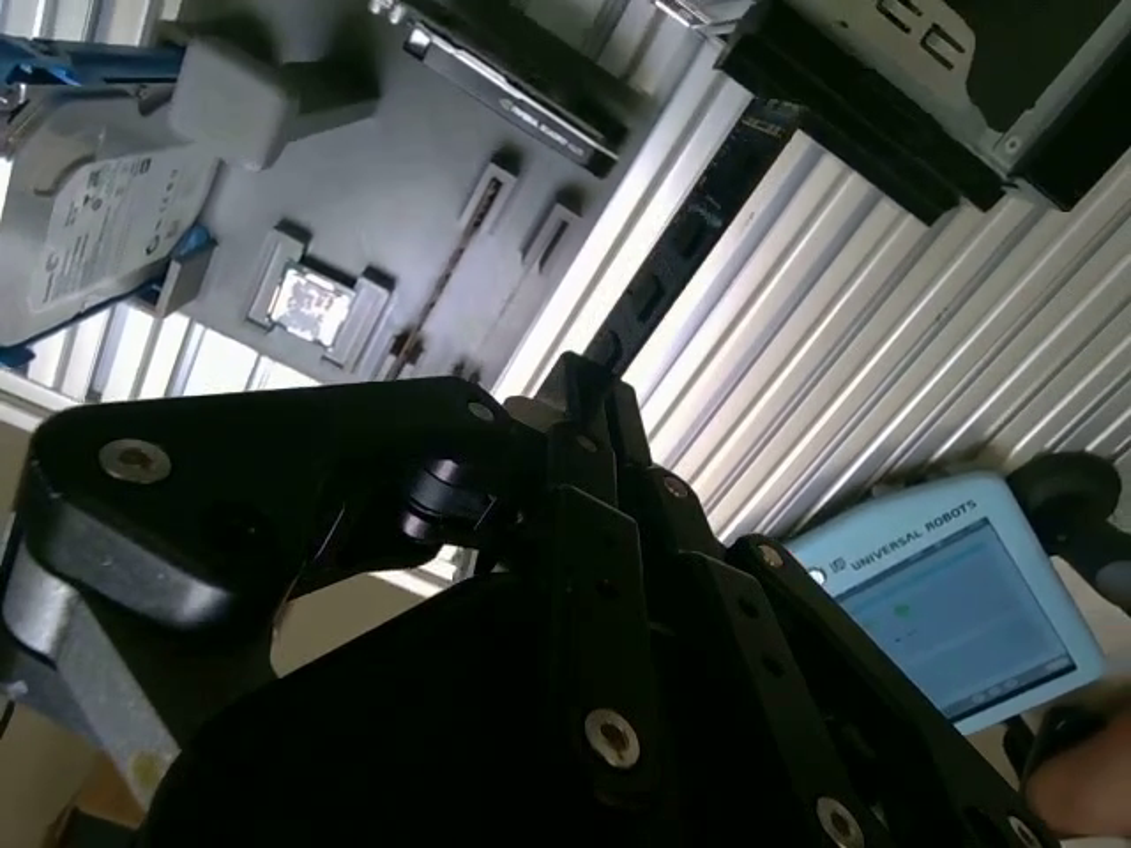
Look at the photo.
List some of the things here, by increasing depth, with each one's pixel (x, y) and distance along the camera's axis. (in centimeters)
- black rectangular part: [764, 129], 14.0 cm
- black rectangular part: [1091, 135], 18.4 cm
- black rectangular part: [852, 110], 19.7 cm
- grey plastic block: [241, 108], 20.0 cm
- silver hard drive: [98, 191], 24.6 cm
- black rectangular part: [582, 112], 27.6 cm
- grey plastic block: [495, 172], 32.0 cm
- grey plastic block: [184, 280], 33.4 cm
- grey plastic block: [280, 249], 34.7 cm
- silver CPU chip: [308, 304], 35.8 cm
- grey plastic block: [373, 290], 35.8 cm

